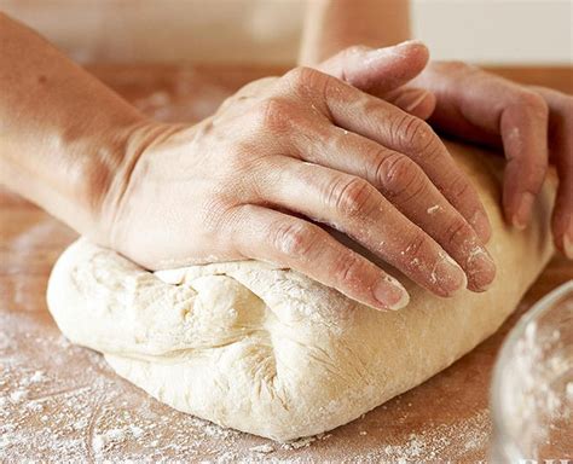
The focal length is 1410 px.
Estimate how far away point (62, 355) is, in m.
0.67
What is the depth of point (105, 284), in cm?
65.6
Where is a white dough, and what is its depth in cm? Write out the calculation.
Location: (284, 329)
Edge pixels: (67, 336), (516, 303)
Size in pixels = √((516 − 67)² + (336 − 303)²) = 450 px
True size ≈ 20.0 cm
Distance from the camera = focal length × true size ÷ size in pixels = 1410 × 20.0 ÷ 450 = 62.7 cm
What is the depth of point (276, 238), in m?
0.60
